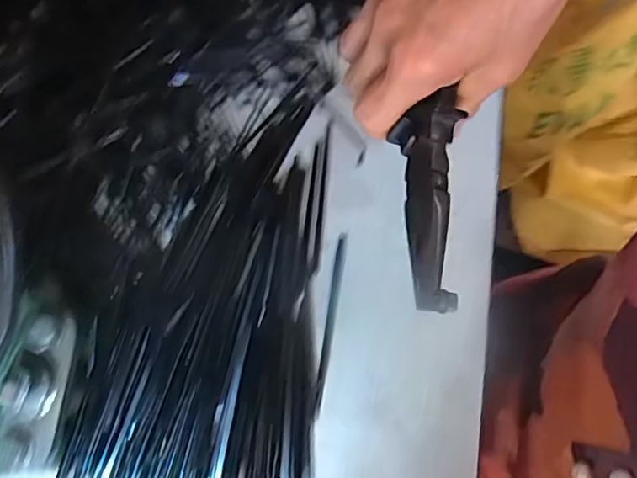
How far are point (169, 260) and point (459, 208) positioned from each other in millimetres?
181

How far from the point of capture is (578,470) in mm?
242

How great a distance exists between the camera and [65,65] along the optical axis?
358 mm

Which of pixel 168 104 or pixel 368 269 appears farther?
pixel 168 104

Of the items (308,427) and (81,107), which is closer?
(308,427)

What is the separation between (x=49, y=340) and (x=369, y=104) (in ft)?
0.66

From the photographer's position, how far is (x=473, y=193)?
332 millimetres

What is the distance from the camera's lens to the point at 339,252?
320 millimetres

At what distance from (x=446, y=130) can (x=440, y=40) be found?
0.150ft

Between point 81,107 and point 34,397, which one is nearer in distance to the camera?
point 34,397

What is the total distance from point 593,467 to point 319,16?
309 millimetres

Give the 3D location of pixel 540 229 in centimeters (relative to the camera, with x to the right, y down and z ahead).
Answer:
(41.2, -1.8, 100.1)

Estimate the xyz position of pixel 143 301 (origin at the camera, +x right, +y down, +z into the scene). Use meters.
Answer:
(-0.104, 0.037, 0.321)

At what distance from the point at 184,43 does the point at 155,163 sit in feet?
0.28

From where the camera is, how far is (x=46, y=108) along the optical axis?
354 mm

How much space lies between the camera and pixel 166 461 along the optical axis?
293mm

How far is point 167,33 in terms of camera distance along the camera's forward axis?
35.7cm

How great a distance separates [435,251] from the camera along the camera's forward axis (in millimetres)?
233

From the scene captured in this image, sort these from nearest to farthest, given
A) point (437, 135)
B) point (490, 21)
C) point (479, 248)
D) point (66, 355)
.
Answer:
1. point (490, 21)
2. point (437, 135)
3. point (66, 355)
4. point (479, 248)

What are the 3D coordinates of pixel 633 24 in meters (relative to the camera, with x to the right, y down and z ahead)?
(0.353, -0.240, 0.606)

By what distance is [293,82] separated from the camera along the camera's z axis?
13.97 inches

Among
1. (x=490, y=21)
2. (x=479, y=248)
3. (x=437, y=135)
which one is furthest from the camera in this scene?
(x=479, y=248)

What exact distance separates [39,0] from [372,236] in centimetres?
27.9
